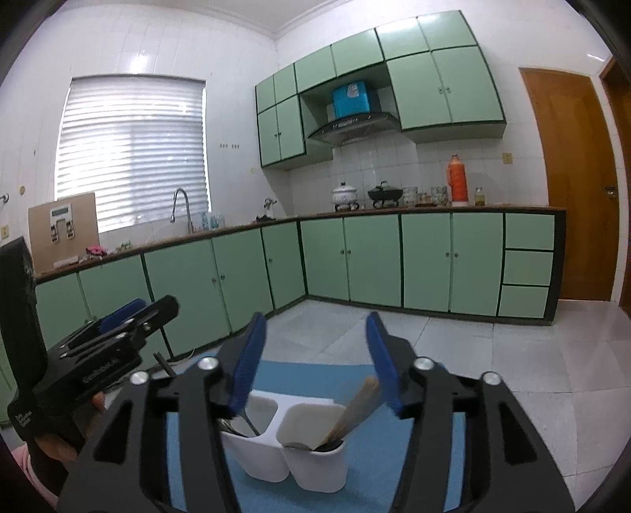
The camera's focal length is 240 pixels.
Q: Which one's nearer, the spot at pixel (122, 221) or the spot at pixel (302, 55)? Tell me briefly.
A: Should be the spot at pixel (122, 221).
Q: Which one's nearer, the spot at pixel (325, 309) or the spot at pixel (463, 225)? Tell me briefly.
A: Should be the spot at pixel (463, 225).
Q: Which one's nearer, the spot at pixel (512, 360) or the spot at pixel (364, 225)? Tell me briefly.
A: Should be the spot at pixel (512, 360).
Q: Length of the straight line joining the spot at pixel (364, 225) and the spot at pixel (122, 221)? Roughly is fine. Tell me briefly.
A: Around 1.9 metres.
